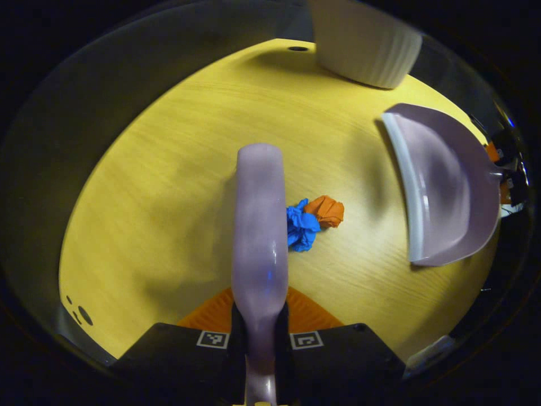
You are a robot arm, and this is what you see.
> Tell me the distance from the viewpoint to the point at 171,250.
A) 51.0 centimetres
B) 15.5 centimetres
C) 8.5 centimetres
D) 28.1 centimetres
B
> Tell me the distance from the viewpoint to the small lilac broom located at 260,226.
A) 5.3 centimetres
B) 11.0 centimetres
B
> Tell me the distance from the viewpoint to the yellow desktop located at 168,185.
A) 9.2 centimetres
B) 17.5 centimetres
B
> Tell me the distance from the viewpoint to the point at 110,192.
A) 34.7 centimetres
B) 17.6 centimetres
B
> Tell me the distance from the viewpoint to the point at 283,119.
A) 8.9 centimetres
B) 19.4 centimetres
B
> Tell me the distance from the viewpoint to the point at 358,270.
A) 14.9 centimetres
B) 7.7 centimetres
A
